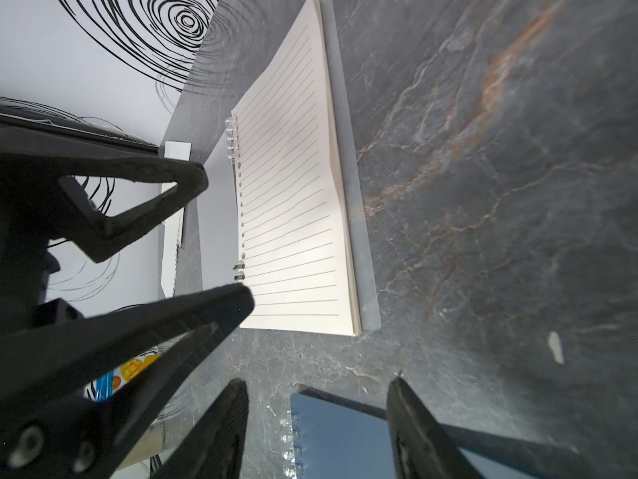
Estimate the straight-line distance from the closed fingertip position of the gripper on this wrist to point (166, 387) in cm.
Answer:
5.2

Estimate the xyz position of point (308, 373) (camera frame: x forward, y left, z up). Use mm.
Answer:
(186, 8, -86)

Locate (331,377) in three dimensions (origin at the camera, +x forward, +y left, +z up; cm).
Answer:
(16.8, -0.8, -8.0)

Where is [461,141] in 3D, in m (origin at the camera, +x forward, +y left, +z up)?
(0.110, -0.059, 0.038)

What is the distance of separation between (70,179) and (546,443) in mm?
212

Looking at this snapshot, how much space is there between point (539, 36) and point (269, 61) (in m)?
0.210

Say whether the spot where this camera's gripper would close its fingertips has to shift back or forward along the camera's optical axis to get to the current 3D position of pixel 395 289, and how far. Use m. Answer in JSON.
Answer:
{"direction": "forward", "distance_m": 0.037}

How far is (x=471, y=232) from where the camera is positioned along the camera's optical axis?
0.350 ft

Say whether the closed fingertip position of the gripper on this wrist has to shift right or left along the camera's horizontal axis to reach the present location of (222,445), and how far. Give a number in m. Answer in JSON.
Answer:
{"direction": "left", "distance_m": 0.026}

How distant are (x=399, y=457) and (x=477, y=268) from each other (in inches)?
2.66

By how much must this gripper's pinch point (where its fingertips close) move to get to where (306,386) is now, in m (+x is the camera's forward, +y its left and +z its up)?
(0.092, 0.009, -0.046)

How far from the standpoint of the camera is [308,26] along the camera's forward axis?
194 millimetres

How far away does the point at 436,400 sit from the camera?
11.6 cm

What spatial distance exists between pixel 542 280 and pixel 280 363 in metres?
0.182

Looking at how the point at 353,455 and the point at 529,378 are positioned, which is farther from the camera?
the point at 353,455

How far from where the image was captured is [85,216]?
131mm

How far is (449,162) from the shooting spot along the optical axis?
114mm

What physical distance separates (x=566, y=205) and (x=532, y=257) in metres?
0.018

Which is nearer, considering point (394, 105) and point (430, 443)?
point (430, 443)

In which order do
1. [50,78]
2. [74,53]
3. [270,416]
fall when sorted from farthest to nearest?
[50,78], [74,53], [270,416]

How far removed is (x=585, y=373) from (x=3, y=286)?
0.204 meters

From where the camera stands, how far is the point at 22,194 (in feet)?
0.368

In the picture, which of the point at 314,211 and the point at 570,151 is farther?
the point at 314,211

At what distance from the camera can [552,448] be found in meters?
0.086

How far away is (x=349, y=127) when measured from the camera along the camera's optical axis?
0.530 ft

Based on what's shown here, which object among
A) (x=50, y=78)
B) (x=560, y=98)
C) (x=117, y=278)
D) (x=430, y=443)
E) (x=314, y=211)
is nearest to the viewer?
(x=430, y=443)

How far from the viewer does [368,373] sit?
0.145 metres
